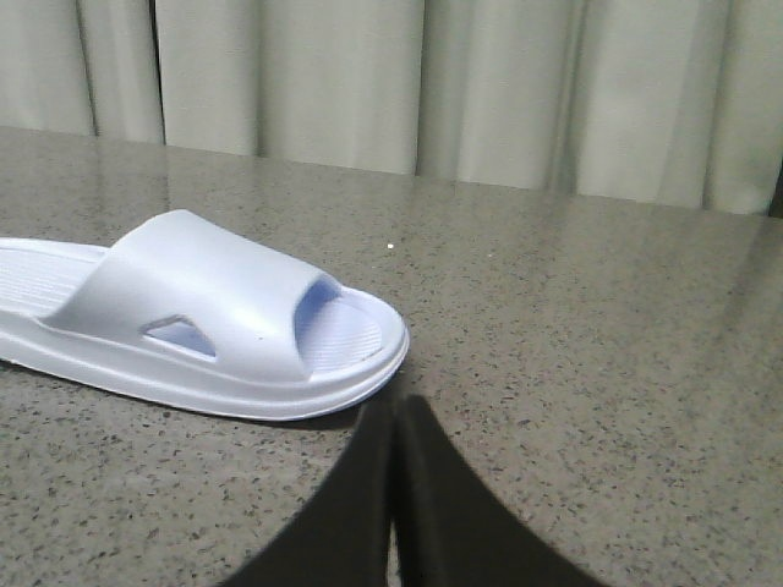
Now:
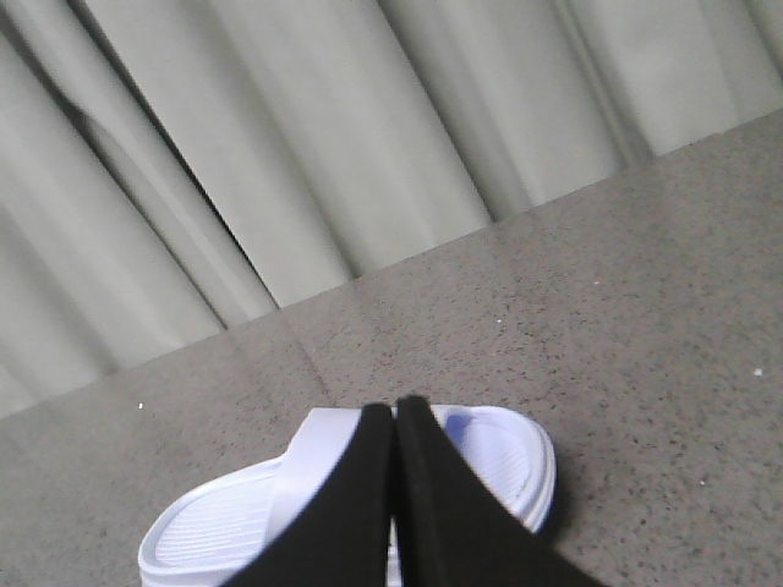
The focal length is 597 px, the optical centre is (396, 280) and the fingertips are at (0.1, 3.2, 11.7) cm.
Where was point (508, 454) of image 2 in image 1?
[362, 334]
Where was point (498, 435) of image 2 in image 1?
[359, 318]
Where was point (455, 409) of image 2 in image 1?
[327, 279]
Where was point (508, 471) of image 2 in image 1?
[355, 345]
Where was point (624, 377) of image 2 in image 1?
[486, 328]
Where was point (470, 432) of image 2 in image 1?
[329, 307]
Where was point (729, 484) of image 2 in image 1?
[544, 433]
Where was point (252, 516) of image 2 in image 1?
[58, 287]
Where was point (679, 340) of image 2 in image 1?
[543, 322]
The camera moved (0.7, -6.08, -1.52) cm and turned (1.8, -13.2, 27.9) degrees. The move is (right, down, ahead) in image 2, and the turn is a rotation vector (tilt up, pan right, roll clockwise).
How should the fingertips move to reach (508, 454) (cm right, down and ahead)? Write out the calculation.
In image 1: (362, 334)
Lens distortion: small
With the camera's turn undone = (362, 334) rotated by (-1.8, 13.2, -27.9) degrees = (530, 330)
Parallax in y = 330 - 454 = -124 px
Pixels from centre = 330 - 280 = 50 px
Depth = (focal length * move down - pixels from centre * move ahead) / parallax = (597 * (-6.08) - 50 * (-1.52)) / (-124) = (-3629.76 - (-76)) / (-124) = -3553.76 / (-124) = 28.7 cm
Right of the camera = (x - centre x) * depth / focal length = (508 - 396) * 28.7 / 597 = 5.4 cm
Down from the camera = (y - centre y) * depth / focal length = (454 - 280) * 28.7 / 597 = 8.4 cm
From the fingertips = (right, down, depth) - fingertips = (5.4, 8.4, 28.7) - (0.1, 3.2, 11.7) = (5.3, 5.2, 17.0) cm
Between the fingers? no
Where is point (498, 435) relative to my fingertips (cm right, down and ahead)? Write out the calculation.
In image 1: (359, 318)
Lens distortion: small
With the camera's turn undone = (359, 318) rotated by (-1.8, 13.2, -27.9) degrees = (519, 317)
Parallax in y = 317 - 435 = -118 px
Pixels from centre = 317 - 280 = 37 px
Depth = (focal length * move down - pixels from centre * move ahead) / parallax = (597 * (-6.08) - 37 * (-1.52)) / (-118) = (-3629.76 - (-56.24)) / (-118) = -3573.52 / (-118) = 30.3 cm
Right of the camera = (x - centre x) * depth / focal length = (498 - 396) * 30.3 / 597 = 5.2 cm
Down from the camera = (y - centre y) * depth / focal length = (435 - 280) * 30.3 / 597 = 7.9 cm
From the fingertips = (right, down, depth) - fingertips = (5.2, 7.9, 30.3) - (0.1, 3.2, 11.7) = (5.1, 4.7, 18.6) cm
Between the fingers? no
